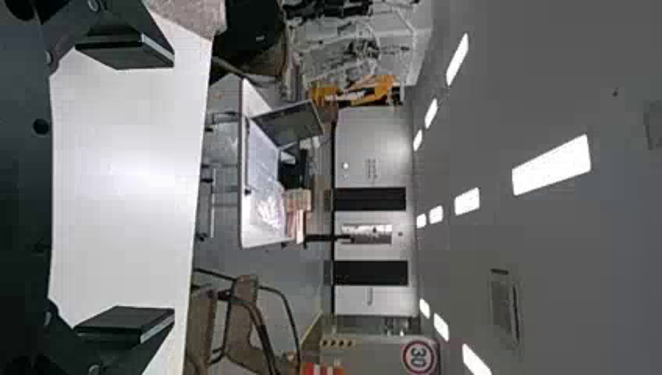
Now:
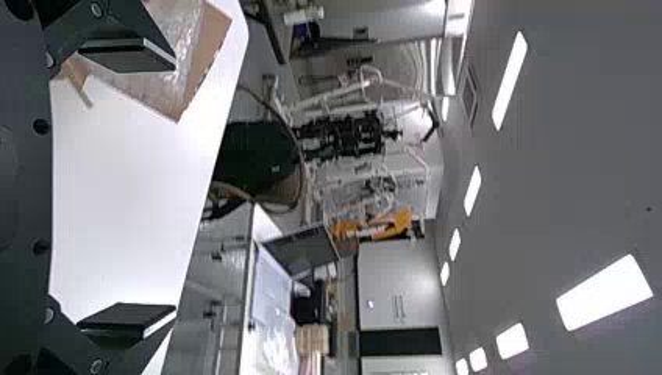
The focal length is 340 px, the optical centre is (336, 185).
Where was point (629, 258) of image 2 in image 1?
[583, 138]
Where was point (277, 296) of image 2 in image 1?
[268, 166]
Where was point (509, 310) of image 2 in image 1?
[470, 177]
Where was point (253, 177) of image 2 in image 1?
[235, 45]
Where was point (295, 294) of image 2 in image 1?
[282, 162]
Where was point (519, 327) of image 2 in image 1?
[475, 191]
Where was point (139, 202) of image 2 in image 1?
[157, 97]
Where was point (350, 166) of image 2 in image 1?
[333, 25]
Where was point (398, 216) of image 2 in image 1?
[379, 83]
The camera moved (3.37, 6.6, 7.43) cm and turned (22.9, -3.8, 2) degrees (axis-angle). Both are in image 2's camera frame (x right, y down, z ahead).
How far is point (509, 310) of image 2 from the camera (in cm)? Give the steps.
Same point in image 1: (470, 177)
Lens distortion: small
Corrected for the turn = (470, 177) rotated by (-22.9, 3.8, -2) degrees = (510, 315)
Parallax in y = 315 − 310 = 5 px, too small to triangulate
Estimated depth ≈ 460.4 cm
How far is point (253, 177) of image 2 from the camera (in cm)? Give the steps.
Same point in image 1: (235, 45)
Lens distortion: small
Corrected for the turn = (235, 45) rotated by (-22.9, 3.8, -2) degrees = (264, 192)
Parallax in y = 192 − 177 = 15 px
Pixels from centre = 192 − 185 = 7 px
Depth = (focal length × move down − pixels from centre × move ahead) ÷ parallax = (340 × 6.6 − 7 × 7.43) ÷ 15 = (2244 − 52.01) ÷ 15 = 2191.99 ÷ 15 = 146.1 cm
